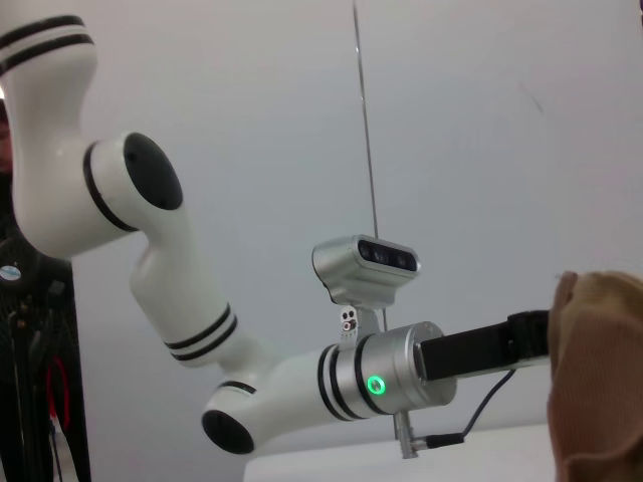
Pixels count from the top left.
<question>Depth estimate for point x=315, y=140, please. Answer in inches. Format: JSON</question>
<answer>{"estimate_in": 33.1}</answer>
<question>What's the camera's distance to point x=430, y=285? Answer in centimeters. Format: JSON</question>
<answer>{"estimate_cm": 84.6}</answer>
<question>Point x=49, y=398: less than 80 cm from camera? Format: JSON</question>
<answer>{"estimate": false}</answer>
